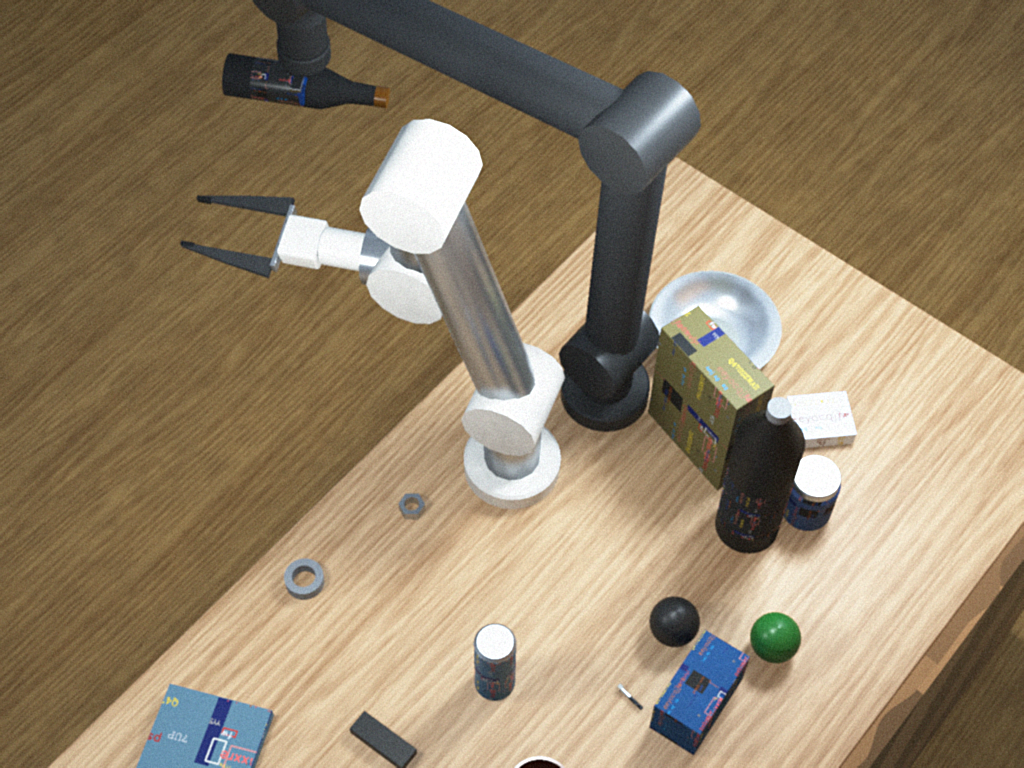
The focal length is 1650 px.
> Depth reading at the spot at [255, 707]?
2.11 m
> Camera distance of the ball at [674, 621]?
2.13 m
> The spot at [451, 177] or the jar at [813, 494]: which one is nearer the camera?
the spot at [451, 177]
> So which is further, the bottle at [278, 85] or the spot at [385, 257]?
the bottle at [278, 85]
